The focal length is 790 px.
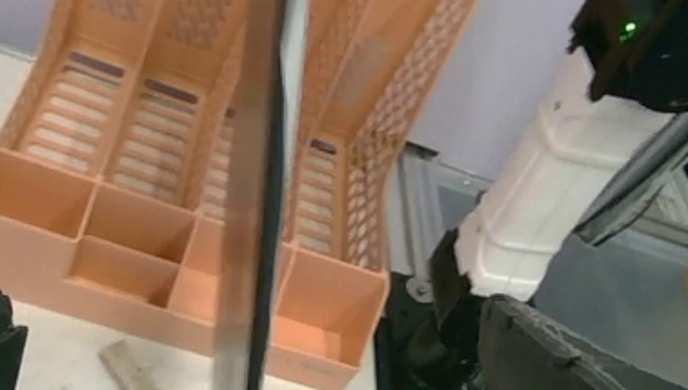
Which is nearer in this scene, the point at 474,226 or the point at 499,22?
the point at 474,226

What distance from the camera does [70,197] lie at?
0.57 metres

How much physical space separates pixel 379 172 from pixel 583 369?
65.0 cm

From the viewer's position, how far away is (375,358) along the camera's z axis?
706 millimetres

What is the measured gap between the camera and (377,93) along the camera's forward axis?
823 millimetres

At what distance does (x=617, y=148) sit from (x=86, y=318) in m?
0.40

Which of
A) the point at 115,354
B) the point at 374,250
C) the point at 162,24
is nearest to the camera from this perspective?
the point at 115,354

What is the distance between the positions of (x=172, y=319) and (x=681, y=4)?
1.314 ft

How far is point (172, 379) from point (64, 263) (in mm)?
125

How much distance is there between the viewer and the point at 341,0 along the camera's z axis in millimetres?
753

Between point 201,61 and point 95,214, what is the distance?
27.5 cm

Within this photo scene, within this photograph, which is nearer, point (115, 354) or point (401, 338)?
point (115, 354)

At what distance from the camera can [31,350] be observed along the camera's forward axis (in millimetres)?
560

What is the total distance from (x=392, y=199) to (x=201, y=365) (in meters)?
0.32

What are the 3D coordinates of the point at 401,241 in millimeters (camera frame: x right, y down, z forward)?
(57, 49, 825)

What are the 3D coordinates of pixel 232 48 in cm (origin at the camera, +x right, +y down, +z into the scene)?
(-11.5, -14.8, 79.7)

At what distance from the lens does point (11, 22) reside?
0.80m

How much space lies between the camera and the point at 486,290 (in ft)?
1.96

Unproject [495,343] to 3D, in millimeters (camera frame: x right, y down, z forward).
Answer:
(26, 26, 140)

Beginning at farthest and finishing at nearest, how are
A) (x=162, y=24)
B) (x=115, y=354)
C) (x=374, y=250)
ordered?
(x=162, y=24)
(x=374, y=250)
(x=115, y=354)

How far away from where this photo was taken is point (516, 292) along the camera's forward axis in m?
0.60

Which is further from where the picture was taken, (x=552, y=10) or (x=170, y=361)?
(x=552, y=10)

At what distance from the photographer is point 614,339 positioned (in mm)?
871
